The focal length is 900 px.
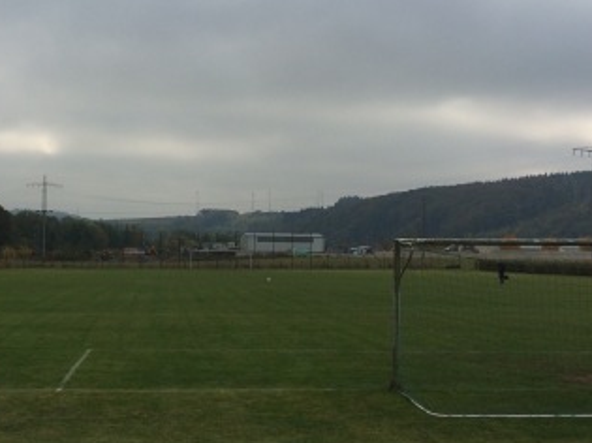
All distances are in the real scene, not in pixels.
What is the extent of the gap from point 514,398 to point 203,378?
4471mm

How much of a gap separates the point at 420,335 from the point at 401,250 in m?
7.78

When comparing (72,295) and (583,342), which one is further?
(72,295)

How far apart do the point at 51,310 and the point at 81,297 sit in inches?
295

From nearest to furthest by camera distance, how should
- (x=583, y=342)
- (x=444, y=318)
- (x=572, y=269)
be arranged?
(x=583, y=342)
(x=444, y=318)
(x=572, y=269)

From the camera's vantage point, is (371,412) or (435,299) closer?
(371,412)

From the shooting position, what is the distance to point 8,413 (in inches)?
409

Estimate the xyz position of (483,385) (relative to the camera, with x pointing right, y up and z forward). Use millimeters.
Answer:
(2744, -2425, 13470)

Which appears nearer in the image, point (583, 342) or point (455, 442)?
point (455, 442)

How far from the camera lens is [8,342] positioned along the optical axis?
709 inches

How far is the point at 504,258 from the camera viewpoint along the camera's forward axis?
22980 mm

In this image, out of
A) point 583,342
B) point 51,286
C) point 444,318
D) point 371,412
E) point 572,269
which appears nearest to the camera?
point 371,412

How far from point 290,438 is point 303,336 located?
10725 millimetres

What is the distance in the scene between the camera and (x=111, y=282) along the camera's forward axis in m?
50.8

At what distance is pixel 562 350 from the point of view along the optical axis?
18461 millimetres

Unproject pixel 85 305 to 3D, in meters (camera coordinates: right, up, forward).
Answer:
(-7.20, -2.87, 30.07)

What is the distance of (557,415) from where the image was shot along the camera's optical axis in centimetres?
1106

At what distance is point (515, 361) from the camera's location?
16.5 metres

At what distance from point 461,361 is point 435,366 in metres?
1.00

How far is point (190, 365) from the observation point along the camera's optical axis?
1502 centimetres

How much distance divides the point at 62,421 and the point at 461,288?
1277 inches

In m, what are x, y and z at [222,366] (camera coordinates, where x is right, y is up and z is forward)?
(-1.23, -2.43, 14.85)

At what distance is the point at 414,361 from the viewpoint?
1626 cm
